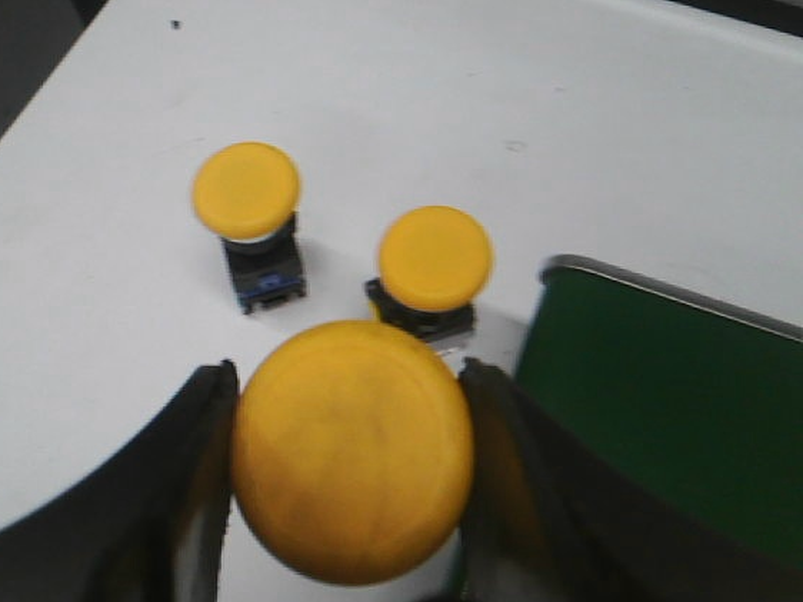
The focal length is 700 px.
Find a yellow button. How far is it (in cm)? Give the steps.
Location: (353, 432)
Edges: (352, 321), (352, 584)
Size in pixels = 584 − 321 = 263 px
Real size ≈ 3.8 cm
Depth = focal length × real size / size in pixels = 700 × 3.8 / 263 = 10.1 cm
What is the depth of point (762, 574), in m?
0.065
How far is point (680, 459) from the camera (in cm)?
20.6
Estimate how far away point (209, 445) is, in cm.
9.7
